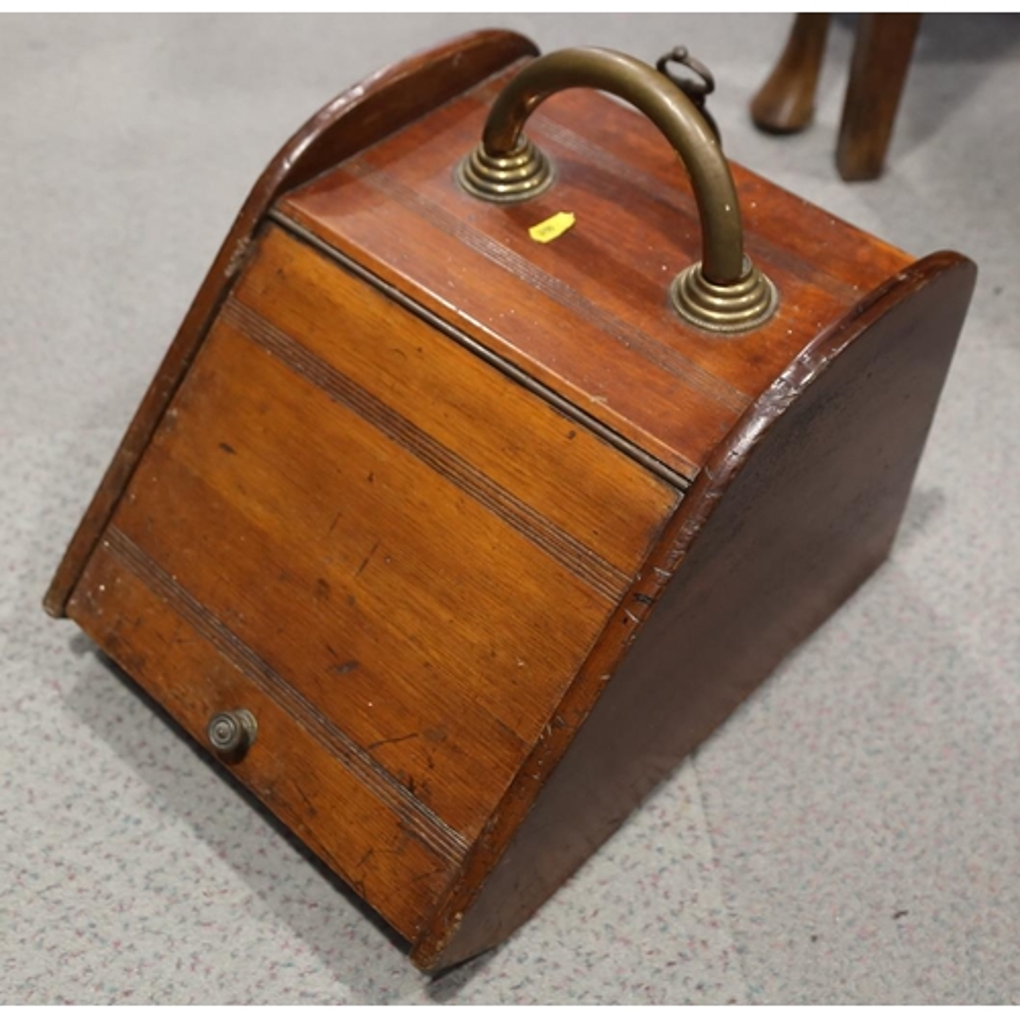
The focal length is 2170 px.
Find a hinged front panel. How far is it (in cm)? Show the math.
Pixel: (364, 570)
Edge pixels: (278, 233), (437, 894)
Size in pixels = √((437 − 278)² + (894 − 233)²) = 680 px
True size ≈ 31.0 cm
Depth = focal length × true size ÷ size in pixels = 2170 × 31.0 ÷ 680 = 98.9 cm
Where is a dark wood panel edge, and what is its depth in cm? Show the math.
Pixel: (645, 596)
Edge pixels: (425, 970), (939, 253)
Size in pixels = √((939 − 425)² + (970 − 253)²) = 882 px
True size ≈ 37.7 cm
Depth = focal length × true size ÷ size in pixels = 2170 × 37.7 ÷ 882 = 92.8 cm
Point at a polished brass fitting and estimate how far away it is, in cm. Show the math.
Pixel: (694, 147)
Edge pixels: (515, 78), (776, 294)
Size in pixels = √((776 − 515)² + (294 − 78)²) = 339 px
True size ≈ 15.2 cm
Depth = focal length × true size ÷ size in pixels = 2170 × 15.2 ÷ 339 = 97.3 cm
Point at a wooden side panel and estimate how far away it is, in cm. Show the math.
Pixel: (739, 580)
Edge pixels: (445, 965), (965, 262)
Size in pixels = √((965 − 445)² + (965 − 262)²) = 874 px
True size ≈ 39.7 cm
Depth = focal length × true size ÷ size in pixels = 2170 × 39.7 ÷ 874 = 98.6 cm
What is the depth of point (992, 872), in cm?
106.1
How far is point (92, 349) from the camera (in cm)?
130.0
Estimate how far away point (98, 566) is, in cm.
106.7
